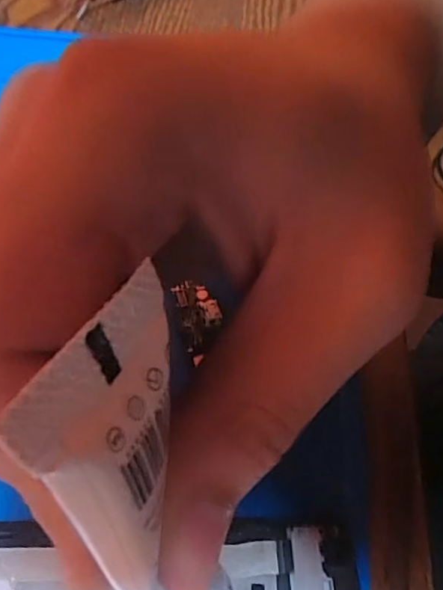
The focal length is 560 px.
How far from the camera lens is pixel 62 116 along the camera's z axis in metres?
0.10

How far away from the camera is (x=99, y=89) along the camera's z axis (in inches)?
4.02

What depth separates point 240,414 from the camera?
0.302 ft

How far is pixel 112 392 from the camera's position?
0.07 m

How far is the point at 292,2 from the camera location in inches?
13.91

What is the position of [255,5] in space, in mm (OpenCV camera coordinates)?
(20, -170, 339)

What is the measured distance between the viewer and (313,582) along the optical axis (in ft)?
0.45

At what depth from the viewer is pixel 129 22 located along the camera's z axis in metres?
0.33

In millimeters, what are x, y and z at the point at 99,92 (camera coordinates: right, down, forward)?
(-22, -37, 102)

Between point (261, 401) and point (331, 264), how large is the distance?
27 mm

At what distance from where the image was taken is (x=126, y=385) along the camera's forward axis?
0.07m

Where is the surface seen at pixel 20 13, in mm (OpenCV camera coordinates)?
(-115, -160, 322)

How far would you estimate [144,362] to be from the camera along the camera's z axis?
7.2 centimetres
